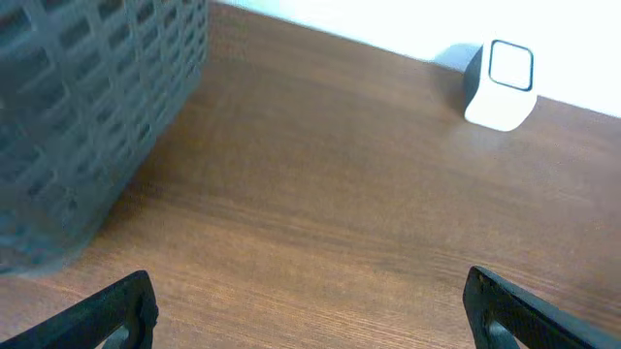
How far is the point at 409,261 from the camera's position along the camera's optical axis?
353 millimetres

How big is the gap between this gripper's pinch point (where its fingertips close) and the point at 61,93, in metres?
0.197

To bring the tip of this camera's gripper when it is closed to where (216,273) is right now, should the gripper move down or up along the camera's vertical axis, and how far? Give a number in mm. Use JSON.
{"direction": "down", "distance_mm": 63}

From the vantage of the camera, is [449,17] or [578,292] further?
[449,17]

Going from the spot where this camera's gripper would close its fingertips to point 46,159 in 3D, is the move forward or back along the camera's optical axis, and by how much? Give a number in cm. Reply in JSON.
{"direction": "forward", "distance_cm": 10.1}

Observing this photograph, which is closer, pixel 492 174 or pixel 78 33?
pixel 78 33

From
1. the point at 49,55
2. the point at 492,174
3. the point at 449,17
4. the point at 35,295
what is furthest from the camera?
the point at 449,17

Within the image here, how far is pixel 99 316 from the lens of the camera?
0.074m

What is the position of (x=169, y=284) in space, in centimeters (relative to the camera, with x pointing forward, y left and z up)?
(29.6, 13.5, -10.3)

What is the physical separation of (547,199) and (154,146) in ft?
1.757

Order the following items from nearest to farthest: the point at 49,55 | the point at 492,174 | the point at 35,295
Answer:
the point at 49,55 → the point at 35,295 → the point at 492,174

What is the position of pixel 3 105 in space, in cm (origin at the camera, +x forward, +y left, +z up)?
(15.5, 15.3, 3.5)

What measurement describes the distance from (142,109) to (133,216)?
0.112 metres

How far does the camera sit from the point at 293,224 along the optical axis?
1.159 ft

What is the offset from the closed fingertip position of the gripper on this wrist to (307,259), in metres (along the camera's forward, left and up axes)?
(0.238, 0.004, -0.055)

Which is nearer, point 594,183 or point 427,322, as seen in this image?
point 427,322

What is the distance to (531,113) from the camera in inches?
21.92

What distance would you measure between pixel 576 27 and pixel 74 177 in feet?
2.299

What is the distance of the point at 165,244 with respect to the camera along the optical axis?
0.316 m

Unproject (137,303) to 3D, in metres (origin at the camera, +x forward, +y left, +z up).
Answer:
(0.088, 0.049, -0.036)

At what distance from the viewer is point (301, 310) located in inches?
11.94

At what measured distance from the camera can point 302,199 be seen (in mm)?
374

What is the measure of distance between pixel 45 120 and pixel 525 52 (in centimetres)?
61.3

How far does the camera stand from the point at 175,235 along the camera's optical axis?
1.058 ft

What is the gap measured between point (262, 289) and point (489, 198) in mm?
324

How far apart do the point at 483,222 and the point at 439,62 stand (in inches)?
13.23

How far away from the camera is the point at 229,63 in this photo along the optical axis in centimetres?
49.1
